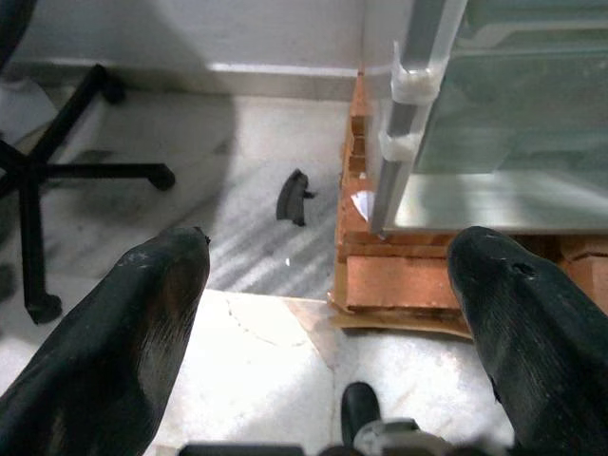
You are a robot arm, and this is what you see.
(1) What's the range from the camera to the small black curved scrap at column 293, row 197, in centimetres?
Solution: About 83.2 cm.
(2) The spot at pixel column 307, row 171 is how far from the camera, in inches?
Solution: About 33.6 in.
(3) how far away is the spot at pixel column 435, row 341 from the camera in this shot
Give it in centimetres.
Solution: About 69.4 cm.
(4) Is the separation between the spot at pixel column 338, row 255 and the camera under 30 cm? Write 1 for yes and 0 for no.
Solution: 0
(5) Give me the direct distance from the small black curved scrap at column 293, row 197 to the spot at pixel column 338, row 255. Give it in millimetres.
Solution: About 186 mm.
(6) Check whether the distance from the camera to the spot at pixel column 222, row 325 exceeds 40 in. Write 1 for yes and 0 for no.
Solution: 0
